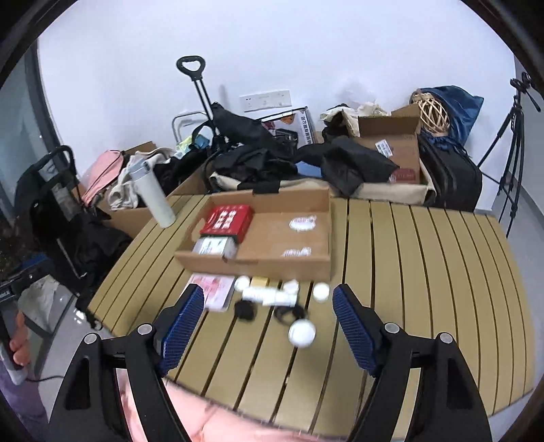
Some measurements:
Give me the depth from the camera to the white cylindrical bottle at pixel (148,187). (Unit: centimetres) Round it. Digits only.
51
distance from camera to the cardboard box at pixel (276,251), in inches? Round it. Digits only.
18
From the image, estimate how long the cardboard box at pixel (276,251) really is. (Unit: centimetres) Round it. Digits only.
33
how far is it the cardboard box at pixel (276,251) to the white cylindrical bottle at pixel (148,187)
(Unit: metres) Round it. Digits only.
0.40
